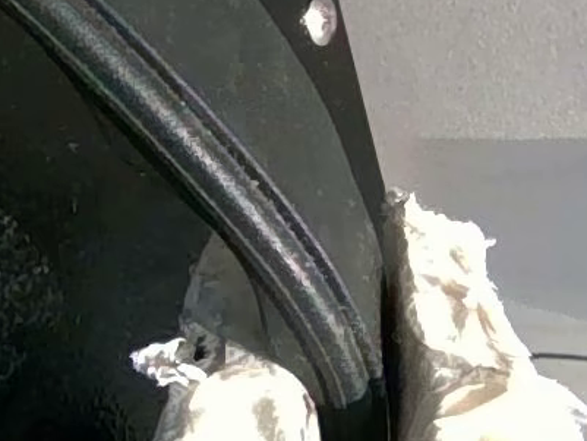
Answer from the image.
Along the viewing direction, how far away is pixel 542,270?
approximately 513 mm
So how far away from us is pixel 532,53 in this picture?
approximately 372 mm
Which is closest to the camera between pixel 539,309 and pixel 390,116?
pixel 390,116
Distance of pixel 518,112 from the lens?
approximately 405 mm
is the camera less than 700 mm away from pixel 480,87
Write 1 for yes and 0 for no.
1
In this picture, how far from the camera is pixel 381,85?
approximately 428 mm
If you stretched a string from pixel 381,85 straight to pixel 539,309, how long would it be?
approximately 201 mm
